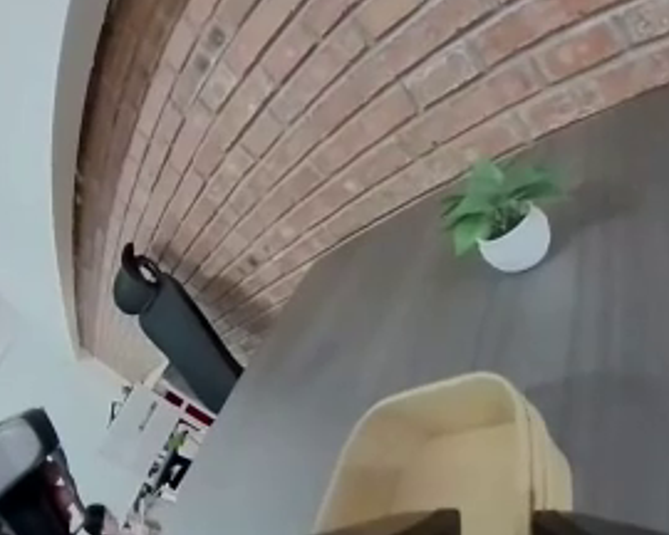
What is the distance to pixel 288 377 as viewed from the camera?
0.541 m

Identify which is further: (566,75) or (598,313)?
(566,75)

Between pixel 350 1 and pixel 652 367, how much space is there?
58.4 centimetres

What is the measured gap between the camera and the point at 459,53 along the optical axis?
471 mm

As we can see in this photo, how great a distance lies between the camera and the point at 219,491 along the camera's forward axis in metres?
0.476

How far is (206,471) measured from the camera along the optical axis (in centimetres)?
55.8

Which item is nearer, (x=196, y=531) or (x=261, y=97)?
(x=196, y=531)

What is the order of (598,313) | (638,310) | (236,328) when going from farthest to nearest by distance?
1. (236,328)
2. (598,313)
3. (638,310)

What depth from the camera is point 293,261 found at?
3.307 ft

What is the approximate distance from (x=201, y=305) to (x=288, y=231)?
74.3cm

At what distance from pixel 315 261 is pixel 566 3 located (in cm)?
73.8

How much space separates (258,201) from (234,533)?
68.9 centimetres

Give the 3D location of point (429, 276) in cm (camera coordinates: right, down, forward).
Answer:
(10.6, 0.8, 42.0)

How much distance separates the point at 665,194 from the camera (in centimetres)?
21.7

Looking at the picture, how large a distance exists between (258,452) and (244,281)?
79.4cm

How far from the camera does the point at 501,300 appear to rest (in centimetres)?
28.7

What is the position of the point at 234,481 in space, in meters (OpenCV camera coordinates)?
(-0.145, 0.261, 0.457)

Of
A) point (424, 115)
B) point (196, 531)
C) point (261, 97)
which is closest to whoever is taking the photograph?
point (196, 531)

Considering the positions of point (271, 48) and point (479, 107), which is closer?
point (479, 107)

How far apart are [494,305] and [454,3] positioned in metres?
0.402

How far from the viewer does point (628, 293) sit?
18.7 centimetres

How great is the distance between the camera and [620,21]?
12.70 inches

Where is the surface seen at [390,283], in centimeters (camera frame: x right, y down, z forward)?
(7.1, 2.0, 49.3)
